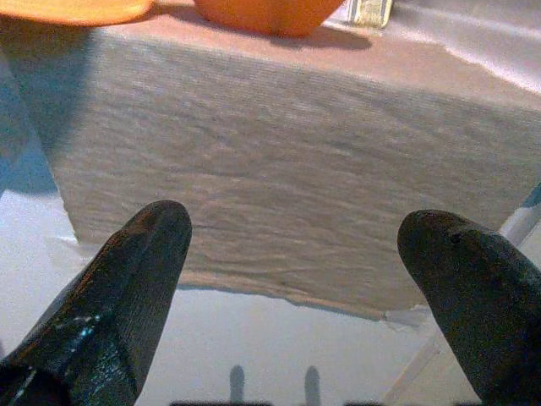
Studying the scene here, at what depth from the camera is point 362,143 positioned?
0.202 metres

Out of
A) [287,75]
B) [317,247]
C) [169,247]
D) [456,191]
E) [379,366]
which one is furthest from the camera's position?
[379,366]

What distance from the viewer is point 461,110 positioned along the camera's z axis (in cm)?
18.7

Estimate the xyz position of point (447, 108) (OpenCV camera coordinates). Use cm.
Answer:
(9.7, -5.0, 18.7)

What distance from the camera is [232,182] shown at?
0.745ft

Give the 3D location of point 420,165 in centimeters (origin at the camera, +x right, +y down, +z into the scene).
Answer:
(9.1, -2.0, 20.6)

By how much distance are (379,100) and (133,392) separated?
175 millimetres

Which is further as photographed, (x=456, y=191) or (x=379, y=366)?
(x=379, y=366)

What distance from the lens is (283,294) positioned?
29.7 centimetres

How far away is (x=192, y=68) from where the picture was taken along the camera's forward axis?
0.186m

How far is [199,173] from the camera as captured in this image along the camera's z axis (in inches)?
8.89

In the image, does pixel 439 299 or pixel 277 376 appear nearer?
pixel 439 299

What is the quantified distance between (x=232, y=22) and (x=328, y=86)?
104mm

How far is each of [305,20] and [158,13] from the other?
106mm

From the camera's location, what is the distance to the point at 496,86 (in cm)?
21.1

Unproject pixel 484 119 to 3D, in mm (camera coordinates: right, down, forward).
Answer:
(119, -44, 188)

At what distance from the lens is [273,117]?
197 mm

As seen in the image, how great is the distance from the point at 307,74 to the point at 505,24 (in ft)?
0.771

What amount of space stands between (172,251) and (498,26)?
0.360 metres

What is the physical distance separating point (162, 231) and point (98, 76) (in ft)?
0.500

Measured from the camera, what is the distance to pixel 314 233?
0.813ft

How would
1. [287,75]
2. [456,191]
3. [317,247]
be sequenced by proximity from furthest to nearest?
1. [317,247]
2. [456,191]
3. [287,75]

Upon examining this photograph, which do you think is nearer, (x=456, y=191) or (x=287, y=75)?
(x=287, y=75)
